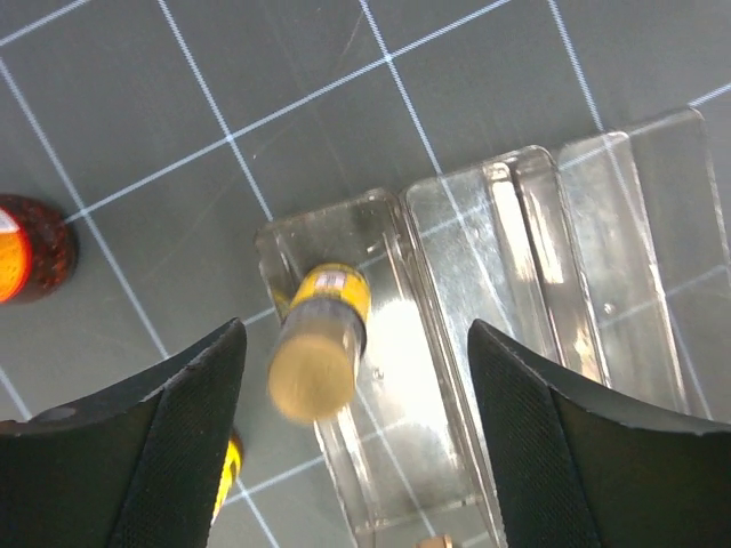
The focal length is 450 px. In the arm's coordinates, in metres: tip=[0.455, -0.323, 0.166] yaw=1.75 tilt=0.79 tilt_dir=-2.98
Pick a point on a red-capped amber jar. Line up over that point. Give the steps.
Red-capped amber jar: pixel (37, 240)
Going straight down, the gripper lands at: (355, 313)
Offset right in the image ~ -0.177 m
Offset up in the image ~ 0.029 m
Image right, in the arm's axes = (cos(yaw), sin(yaw)) = (cos(1.75), sin(1.75)) = (-0.178, 0.984)
Image up, in the arm's axes = (-sin(yaw), cos(yaw)) = (-0.984, -0.178)
Move = offset right * image right + offset up * image up = -0.177 * (-0.178, 0.984) + 0.029 * (-0.984, -0.178) = (0.003, -0.179) m
New position = tip + move = (0.455, -0.323) + (0.003, -0.179) = (0.458, -0.502) m
Distance to move = sqrt(0.003**2 + (-0.179)**2) = 0.179 m
Already lined up (within 0.02 m)? 0.179 >= 0.02, so no
